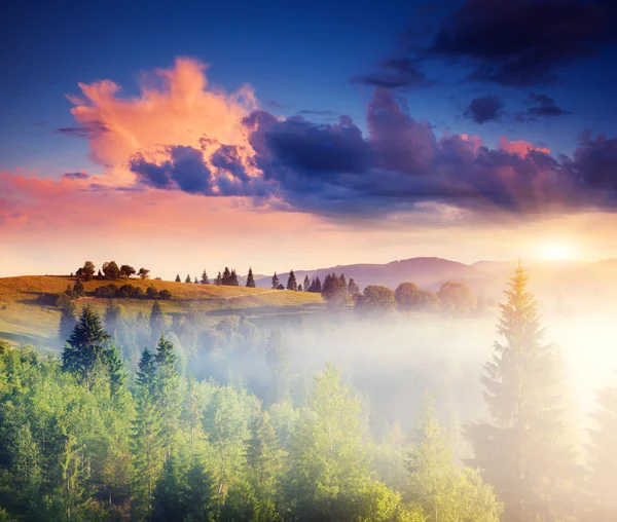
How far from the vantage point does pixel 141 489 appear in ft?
183

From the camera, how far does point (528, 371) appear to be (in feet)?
124

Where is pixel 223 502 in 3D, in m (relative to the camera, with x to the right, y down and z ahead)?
(-8.55, 24.41, 48.12)

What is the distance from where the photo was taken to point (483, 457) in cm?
3825

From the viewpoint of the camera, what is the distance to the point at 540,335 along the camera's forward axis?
1540 inches

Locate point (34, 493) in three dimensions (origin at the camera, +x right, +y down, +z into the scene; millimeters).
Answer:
(-30885, 26249, 53812)

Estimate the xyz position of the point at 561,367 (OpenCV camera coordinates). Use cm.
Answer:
(2344, 984, 4416)

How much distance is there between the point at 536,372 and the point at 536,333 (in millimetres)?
3204

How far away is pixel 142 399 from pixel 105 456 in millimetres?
8110

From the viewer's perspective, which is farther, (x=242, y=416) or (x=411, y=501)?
(x=242, y=416)

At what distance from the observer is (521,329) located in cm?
3909

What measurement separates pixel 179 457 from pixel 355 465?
27.8m

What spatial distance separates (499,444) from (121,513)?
46400 mm

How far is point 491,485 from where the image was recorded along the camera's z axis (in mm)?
37438

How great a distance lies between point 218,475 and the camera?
57.2m

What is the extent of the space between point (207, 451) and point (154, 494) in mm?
19251

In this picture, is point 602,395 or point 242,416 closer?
point 602,395

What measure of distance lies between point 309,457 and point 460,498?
41.7 feet

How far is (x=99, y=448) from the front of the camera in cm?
6075

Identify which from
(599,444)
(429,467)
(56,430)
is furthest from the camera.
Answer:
(56,430)

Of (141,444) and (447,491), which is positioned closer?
(447,491)

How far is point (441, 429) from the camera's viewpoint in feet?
113

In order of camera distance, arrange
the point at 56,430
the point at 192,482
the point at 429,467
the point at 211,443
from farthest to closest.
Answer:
1. the point at 211,443
2. the point at 56,430
3. the point at 192,482
4. the point at 429,467
